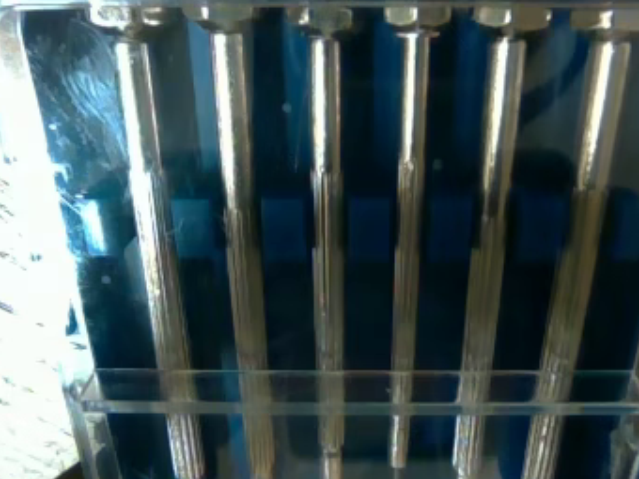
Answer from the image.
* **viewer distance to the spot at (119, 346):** 7.5 cm
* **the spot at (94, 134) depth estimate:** 6.9 cm
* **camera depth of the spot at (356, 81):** 6.5 cm
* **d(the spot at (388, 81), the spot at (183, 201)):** 2.6 cm
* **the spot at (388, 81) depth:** 6.4 cm
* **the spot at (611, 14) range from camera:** 6.0 cm
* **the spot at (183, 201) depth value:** 7.0 cm
